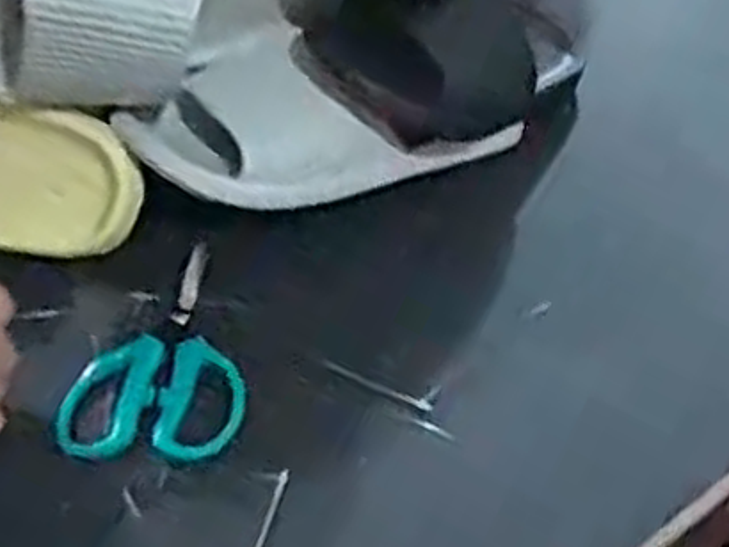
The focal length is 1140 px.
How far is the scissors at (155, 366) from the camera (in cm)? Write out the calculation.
Edge pixels: (207, 267), (53, 434)
Actual span across the line of sight: about 12.1 cm
Apparent span = sqrt((207 - 53)^2 + (434 - 267)^2) = 227 px
Distance from the camera = focal length * actual span / apparent span = 1140 * 12.1 / 227 = 60.8 cm
